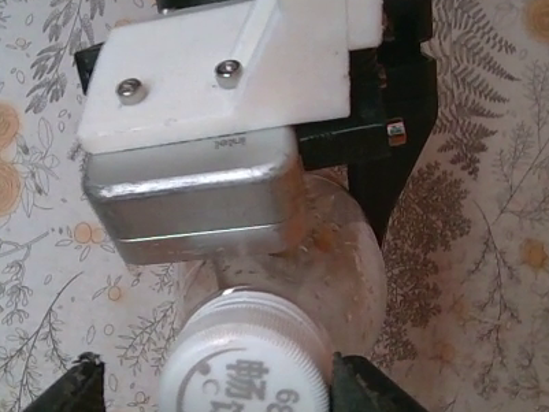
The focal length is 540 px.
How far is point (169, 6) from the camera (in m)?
0.161
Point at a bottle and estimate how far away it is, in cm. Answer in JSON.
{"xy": [267, 320], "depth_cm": 9.0}
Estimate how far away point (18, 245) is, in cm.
32.8
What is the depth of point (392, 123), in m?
0.096
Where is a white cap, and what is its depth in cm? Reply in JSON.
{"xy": [244, 403], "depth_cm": 9.2}
